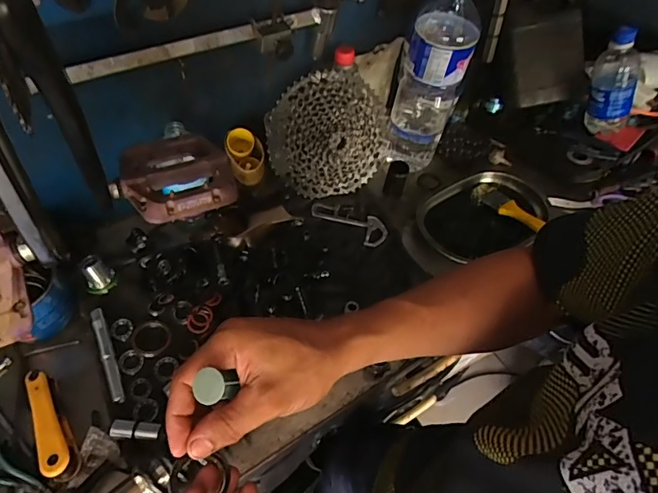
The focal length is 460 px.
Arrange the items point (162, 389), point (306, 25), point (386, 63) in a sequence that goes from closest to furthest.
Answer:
point (162, 389) → point (306, 25) → point (386, 63)

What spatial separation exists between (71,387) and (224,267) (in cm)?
24.7

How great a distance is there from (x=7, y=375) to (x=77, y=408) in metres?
0.102

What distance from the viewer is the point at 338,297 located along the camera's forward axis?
0.643 meters

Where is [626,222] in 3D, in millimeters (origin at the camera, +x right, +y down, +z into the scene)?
(210, -17, 342)

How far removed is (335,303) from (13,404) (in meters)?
0.419

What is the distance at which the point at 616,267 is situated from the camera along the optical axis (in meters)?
0.330

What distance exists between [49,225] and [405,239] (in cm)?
53.0

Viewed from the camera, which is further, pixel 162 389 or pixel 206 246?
pixel 206 246

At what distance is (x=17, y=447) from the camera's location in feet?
1.617

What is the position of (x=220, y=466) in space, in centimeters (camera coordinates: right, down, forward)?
(-7.6, 15.4, 31.6)

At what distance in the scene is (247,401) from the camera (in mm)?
303

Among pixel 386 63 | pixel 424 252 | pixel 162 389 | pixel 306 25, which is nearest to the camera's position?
pixel 162 389

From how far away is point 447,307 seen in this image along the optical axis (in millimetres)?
387

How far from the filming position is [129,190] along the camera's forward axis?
0.389m

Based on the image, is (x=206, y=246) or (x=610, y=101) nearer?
(x=206, y=246)

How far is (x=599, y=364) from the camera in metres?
0.293

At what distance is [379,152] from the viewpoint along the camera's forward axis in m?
0.772

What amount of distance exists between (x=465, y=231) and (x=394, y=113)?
256 mm

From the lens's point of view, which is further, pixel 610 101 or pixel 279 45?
pixel 610 101

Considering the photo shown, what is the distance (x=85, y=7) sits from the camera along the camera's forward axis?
1.482 ft

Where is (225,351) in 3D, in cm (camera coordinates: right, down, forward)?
(-7.0, 7.1, 30.7)

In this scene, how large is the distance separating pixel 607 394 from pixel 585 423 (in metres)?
0.020
